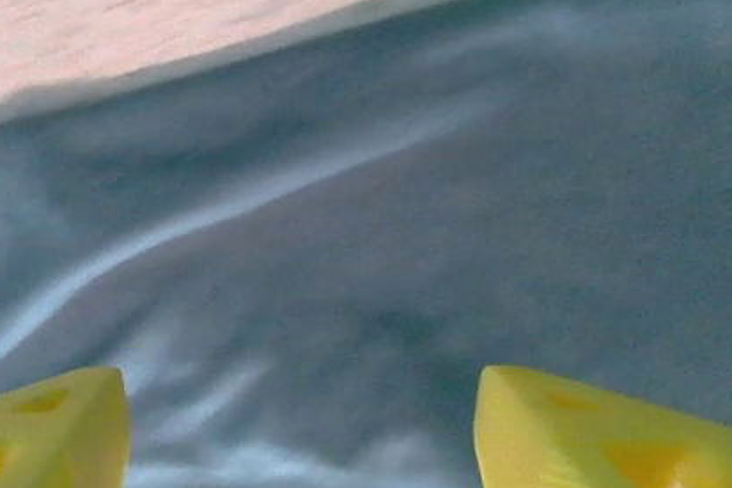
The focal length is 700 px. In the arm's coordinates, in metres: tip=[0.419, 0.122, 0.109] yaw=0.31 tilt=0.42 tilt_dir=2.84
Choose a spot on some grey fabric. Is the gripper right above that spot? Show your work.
Grey fabric: at (564, 174)
Where the gripper would land: (426, 197)
Error right in the image ≈ 0.032 m
Error up in the image ≈ 0.010 m
Image right, in the arm's axes = (cos(yaw), sin(yaw)) = (cos(0.31), sin(0.31)) = (0.952, 0.305)
Image up, in the arm's axes = (-sin(yaw), cos(yaw)) = (-0.305, 0.952)
Move = error right * image right + error up * image up = 0.032 * (0.952, 0.305) + 0.010 * (-0.305, 0.952) = (0.027, 0.019) m
Target = tip + move = (0.419, 0.122) + (0.027, 0.019) = (0.446, 0.141) m
Distance to move = sqrt(0.027^2 + 0.019^2) = 0.033 m
Lined up (within 0.02 m)? 0.033 >= 0.02, so no
